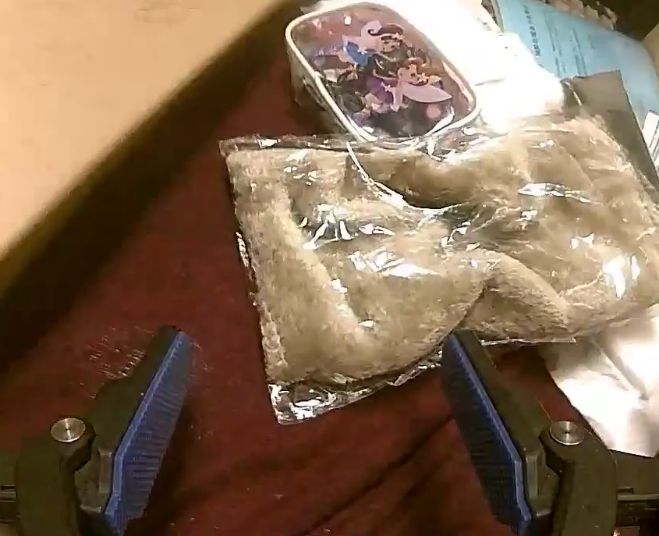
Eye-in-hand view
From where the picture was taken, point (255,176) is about 166 millimetres away.
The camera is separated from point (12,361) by 121 millimetres.
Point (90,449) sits 71 millimetres from the camera.
